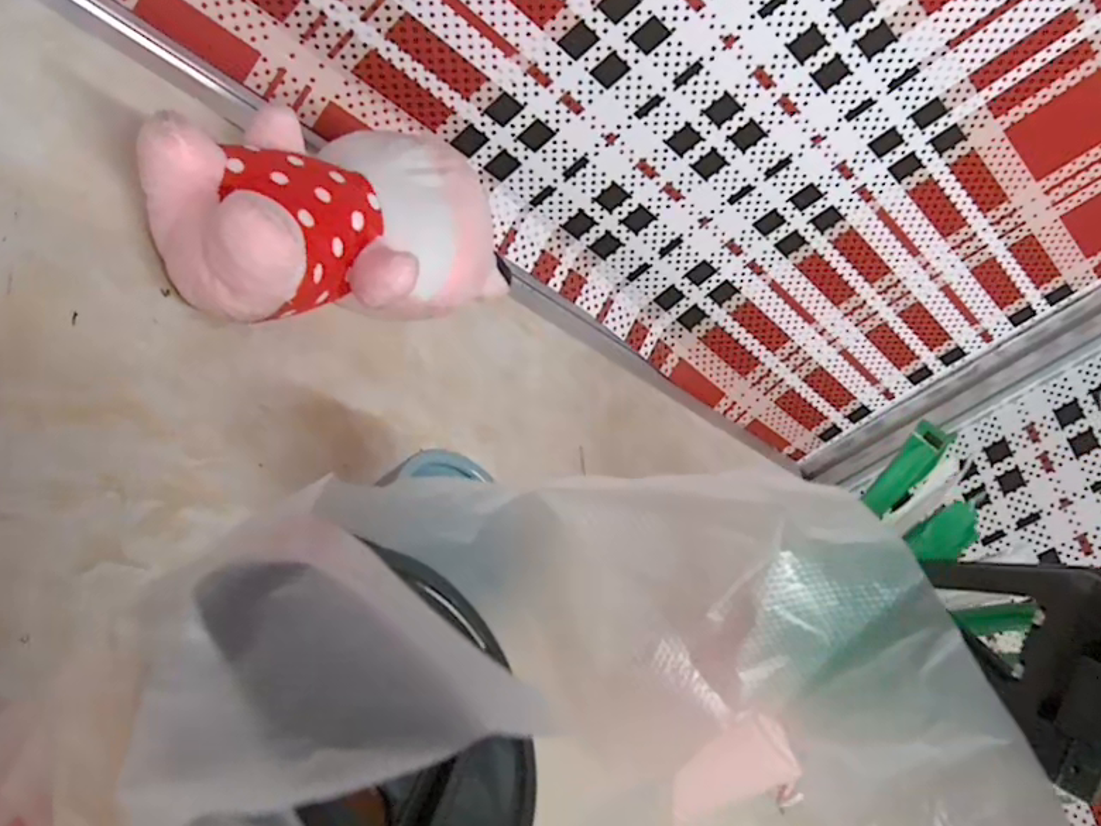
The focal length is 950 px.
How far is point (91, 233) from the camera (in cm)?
40.7
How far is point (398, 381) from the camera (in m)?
0.520
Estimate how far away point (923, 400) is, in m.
0.921
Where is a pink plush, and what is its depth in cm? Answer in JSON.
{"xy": [288, 229], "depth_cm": 39.0}
